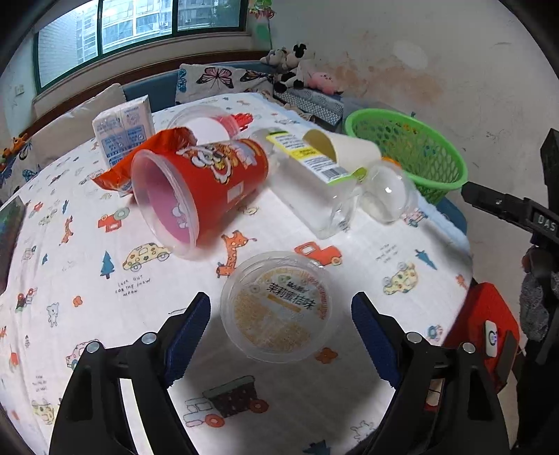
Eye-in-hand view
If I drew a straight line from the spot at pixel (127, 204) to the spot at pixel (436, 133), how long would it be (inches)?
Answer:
23.5 inches.
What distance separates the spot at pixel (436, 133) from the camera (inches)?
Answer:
13.9 inches.
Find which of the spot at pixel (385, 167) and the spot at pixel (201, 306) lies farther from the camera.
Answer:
The spot at pixel (385, 167).
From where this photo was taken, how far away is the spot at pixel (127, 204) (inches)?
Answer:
8.1 inches.
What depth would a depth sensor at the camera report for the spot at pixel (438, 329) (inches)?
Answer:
5.6 inches.
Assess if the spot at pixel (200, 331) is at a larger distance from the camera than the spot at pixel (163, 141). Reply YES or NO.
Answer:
NO.
